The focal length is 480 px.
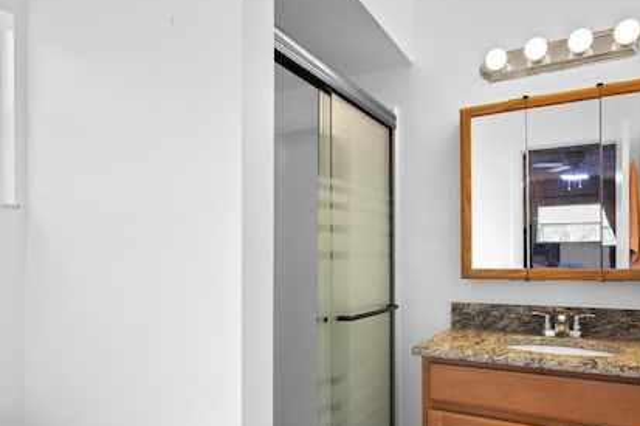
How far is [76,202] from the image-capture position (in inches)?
56.8

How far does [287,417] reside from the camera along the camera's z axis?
60.0 inches

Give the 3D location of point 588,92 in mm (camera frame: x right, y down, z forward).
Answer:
(1079, -480, 2029)

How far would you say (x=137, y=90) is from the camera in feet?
4.33

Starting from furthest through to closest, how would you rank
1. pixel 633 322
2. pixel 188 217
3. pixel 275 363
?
pixel 633 322
pixel 275 363
pixel 188 217

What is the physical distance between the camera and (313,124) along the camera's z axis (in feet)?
5.65

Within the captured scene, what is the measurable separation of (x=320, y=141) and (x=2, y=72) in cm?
107

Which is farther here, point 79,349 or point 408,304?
point 408,304

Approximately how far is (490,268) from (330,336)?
84 cm

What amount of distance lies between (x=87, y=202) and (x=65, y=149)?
8.1 inches

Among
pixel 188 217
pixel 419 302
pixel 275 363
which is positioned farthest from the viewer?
pixel 419 302

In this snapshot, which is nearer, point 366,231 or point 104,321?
point 104,321

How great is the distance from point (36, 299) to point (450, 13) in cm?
216

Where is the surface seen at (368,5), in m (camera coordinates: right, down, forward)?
(0.19, -0.80, 1.98)

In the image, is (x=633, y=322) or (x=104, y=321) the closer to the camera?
(x=104, y=321)

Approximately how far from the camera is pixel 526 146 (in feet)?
6.97

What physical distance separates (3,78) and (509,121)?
1940mm

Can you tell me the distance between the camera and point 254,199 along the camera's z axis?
115cm

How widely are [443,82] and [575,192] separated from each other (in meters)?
0.80

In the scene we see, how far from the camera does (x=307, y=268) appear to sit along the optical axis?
5.43 feet

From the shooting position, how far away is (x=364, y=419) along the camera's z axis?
6.57 ft

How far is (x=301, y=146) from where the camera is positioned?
1678 millimetres

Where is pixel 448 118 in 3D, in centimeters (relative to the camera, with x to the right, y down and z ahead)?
(60, -44, 235)
